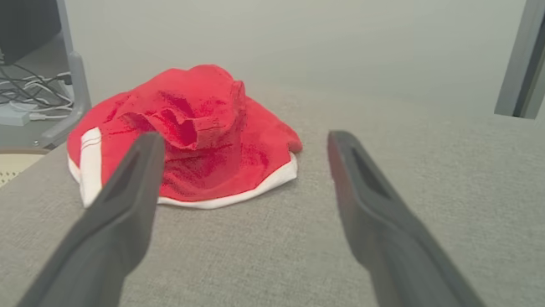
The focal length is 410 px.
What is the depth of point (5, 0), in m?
1.583
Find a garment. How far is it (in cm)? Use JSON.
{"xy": [232, 144], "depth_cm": 32.9}
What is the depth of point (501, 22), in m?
0.653
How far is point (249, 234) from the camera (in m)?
0.276
